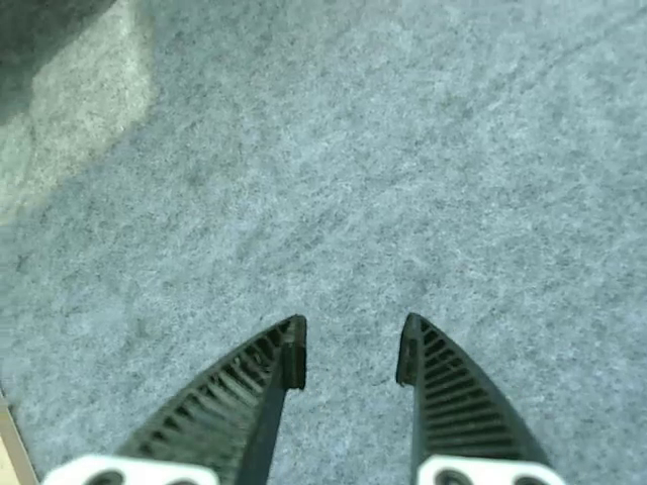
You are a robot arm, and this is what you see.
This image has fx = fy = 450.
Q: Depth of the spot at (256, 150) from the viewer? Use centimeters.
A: Approximately 20.4 centimeters.
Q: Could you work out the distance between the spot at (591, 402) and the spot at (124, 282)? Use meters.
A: They're about 0.188 meters apart.
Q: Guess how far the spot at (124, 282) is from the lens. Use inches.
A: Looks like 8.1 inches.
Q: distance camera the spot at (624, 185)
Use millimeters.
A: The depth is 154 millimeters.
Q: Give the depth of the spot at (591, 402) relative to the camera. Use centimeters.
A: About 14.0 centimeters.
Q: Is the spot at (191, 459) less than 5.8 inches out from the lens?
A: Yes
